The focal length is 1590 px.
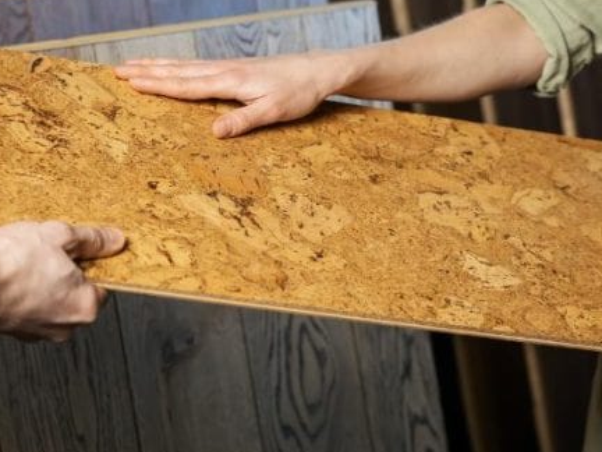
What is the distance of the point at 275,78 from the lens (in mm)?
1570

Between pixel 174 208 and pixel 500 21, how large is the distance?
557 mm

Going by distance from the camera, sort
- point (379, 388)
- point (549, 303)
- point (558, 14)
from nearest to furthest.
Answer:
point (549, 303) < point (558, 14) < point (379, 388)

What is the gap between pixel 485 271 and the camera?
1.48 m

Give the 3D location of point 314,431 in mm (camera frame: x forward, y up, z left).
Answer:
(2059, -262, -16)

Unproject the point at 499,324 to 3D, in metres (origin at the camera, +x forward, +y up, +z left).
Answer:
(1.40, -0.08, -0.17)

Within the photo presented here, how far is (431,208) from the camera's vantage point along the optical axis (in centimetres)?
156

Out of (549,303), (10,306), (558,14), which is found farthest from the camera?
(558,14)

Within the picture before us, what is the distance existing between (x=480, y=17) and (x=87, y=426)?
635 millimetres

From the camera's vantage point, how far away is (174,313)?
191cm

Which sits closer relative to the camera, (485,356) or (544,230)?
(544,230)

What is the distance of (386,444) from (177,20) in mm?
627

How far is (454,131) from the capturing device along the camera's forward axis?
5.58 feet

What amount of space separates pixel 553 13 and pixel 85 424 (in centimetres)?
70

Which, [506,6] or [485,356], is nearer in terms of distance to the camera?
[506,6]

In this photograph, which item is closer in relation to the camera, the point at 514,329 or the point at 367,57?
the point at 514,329

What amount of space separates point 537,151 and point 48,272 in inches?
26.7

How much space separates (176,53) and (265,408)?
46 cm

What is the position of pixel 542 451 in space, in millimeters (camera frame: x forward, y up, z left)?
(2725, -375, -402)

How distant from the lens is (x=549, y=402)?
9.00ft

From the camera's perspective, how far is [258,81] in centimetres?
156

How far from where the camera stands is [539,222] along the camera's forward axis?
160 centimetres

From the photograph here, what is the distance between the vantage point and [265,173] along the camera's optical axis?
1501 millimetres
